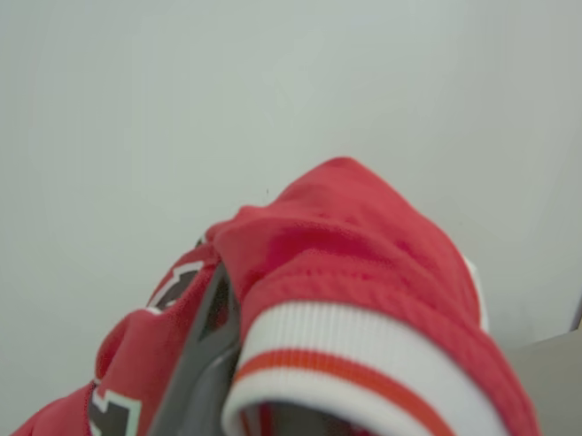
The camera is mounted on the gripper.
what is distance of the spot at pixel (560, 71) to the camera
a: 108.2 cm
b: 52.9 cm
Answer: a
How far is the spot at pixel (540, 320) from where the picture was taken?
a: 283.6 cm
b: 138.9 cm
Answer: b
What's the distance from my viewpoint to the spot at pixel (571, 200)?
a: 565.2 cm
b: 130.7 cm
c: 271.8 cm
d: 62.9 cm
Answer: b
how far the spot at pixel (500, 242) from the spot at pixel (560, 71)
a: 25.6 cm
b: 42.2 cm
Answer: b
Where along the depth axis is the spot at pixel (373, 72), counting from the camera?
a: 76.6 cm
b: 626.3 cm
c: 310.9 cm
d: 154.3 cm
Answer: a
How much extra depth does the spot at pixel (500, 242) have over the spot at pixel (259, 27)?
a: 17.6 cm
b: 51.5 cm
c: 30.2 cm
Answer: b
